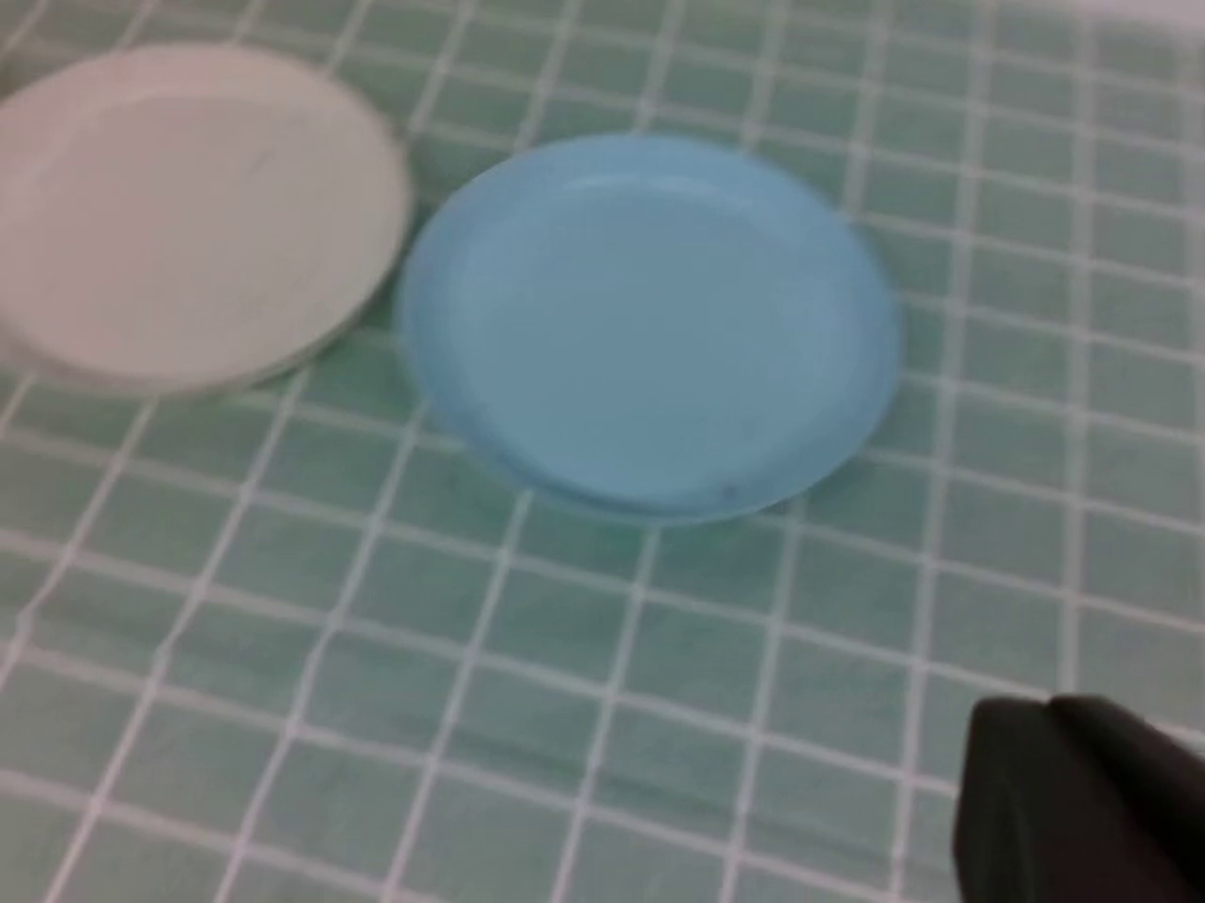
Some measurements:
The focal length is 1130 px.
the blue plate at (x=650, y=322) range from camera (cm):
45.6
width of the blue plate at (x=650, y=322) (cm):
19.9
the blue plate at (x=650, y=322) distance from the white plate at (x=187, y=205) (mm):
195
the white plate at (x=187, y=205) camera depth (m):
0.469
